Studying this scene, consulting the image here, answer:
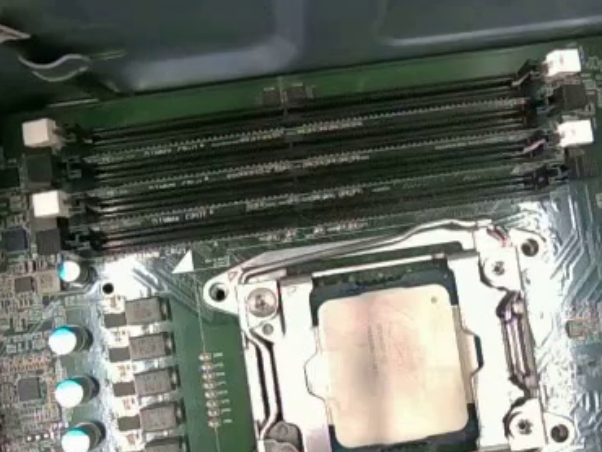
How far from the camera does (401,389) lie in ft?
0.59

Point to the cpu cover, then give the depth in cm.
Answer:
[285, 451], 17.8 cm

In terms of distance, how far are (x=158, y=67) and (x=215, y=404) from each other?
100 millimetres

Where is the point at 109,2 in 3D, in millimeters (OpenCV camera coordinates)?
(-44, -52, 156)

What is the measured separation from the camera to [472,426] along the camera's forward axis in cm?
18.0

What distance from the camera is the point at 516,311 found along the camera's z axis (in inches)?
7.27

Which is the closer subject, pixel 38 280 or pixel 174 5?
pixel 174 5

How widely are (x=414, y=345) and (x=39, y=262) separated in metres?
0.11

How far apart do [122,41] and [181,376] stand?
0.308ft

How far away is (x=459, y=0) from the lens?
17.5cm

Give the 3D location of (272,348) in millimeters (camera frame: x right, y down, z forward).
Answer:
(-8, 35, 184)

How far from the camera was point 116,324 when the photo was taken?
188 mm

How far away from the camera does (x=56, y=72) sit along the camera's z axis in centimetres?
17.9

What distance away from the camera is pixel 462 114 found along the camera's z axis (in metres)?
0.20

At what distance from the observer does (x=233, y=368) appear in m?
0.19

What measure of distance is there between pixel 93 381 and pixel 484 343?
11.4 cm

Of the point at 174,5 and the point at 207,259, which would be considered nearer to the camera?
the point at 174,5
